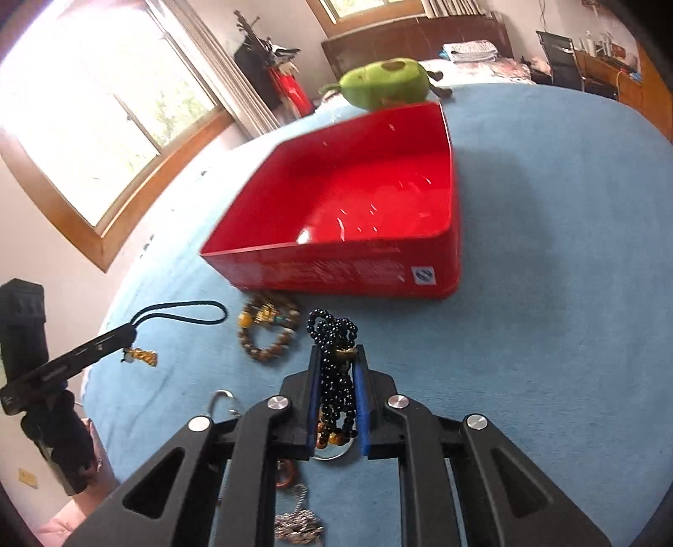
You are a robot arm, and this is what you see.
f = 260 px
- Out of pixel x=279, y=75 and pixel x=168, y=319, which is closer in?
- pixel x=168, y=319
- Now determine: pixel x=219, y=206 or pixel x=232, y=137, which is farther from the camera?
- pixel x=232, y=137
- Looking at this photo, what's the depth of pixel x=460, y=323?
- 17.0 centimetres
